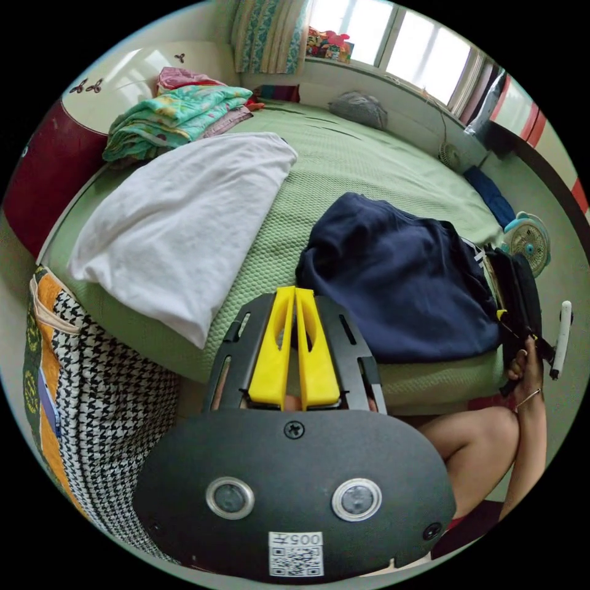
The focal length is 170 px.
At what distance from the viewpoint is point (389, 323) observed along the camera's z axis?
23.1cm

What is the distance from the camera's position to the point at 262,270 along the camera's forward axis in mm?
240

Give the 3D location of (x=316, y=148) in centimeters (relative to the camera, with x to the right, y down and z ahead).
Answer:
(5.4, -45.6, 40.5)

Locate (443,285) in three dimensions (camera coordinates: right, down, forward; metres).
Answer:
(0.269, -0.024, 0.252)

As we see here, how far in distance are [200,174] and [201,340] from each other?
10.10 inches

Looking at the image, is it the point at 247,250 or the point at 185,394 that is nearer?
the point at 247,250

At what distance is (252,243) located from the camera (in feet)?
0.758

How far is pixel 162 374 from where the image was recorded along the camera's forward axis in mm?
403

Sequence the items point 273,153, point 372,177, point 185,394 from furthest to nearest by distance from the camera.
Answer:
point 185,394 → point 372,177 → point 273,153

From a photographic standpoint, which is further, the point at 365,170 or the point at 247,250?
the point at 365,170

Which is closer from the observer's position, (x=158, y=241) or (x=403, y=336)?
(x=158, y=241)

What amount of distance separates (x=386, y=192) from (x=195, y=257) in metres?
0.451

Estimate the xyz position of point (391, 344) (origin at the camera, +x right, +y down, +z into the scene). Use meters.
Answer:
(0.132, 0.065, 0.219)

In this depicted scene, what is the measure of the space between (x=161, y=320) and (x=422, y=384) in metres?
0.397

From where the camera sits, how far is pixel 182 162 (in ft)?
0.653

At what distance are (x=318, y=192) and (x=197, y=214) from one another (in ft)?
0.746

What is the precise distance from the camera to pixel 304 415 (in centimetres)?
5.1

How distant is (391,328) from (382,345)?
31 millimetres

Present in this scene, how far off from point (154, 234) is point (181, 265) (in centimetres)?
7.1

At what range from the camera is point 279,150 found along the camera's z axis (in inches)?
10.26

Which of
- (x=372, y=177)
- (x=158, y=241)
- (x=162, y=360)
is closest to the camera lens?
(x=158, y=241)

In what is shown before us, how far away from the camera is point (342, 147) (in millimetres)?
441

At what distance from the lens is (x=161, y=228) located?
7.36 inches
